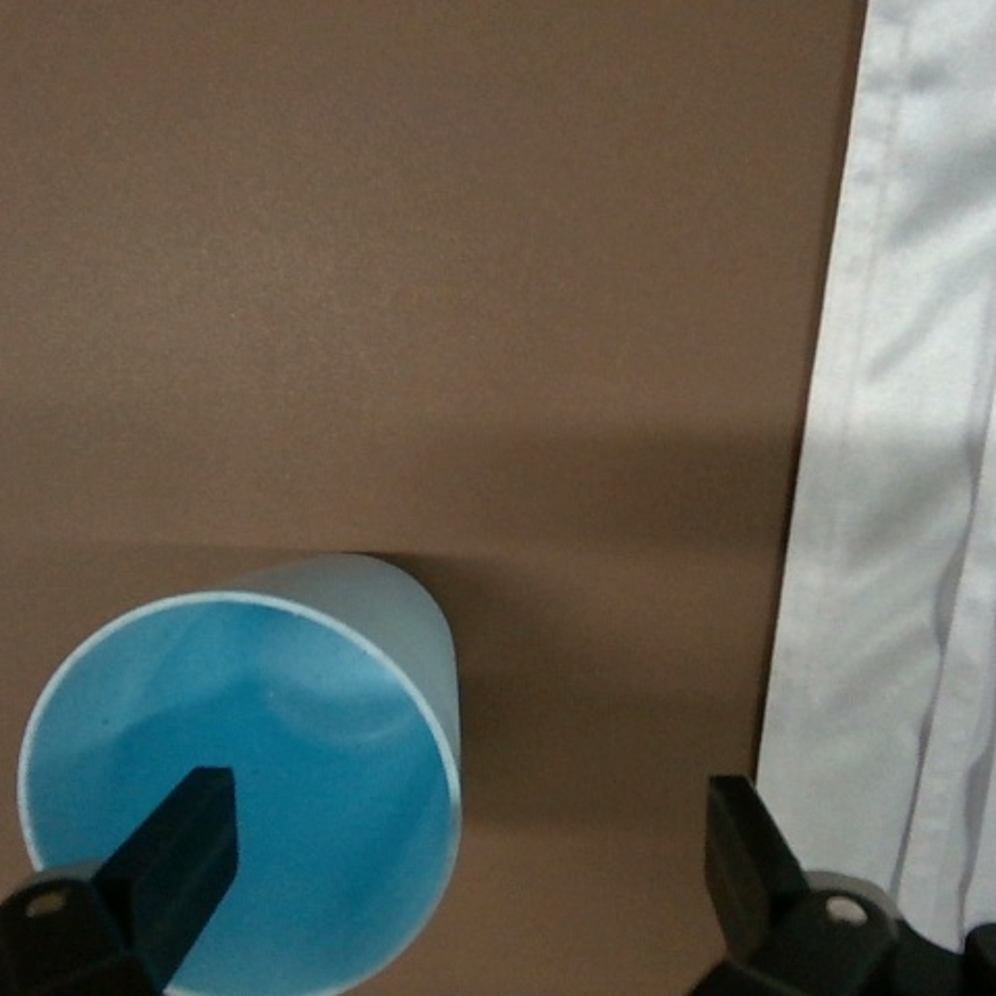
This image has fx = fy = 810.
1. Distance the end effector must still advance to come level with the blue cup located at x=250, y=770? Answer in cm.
3.3 cm
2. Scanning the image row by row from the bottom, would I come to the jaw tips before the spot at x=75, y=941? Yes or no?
No
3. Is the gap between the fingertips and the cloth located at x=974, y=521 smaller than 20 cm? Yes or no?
Yes
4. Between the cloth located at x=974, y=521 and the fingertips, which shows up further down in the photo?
The fingertips
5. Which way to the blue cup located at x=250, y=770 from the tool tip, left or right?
Left
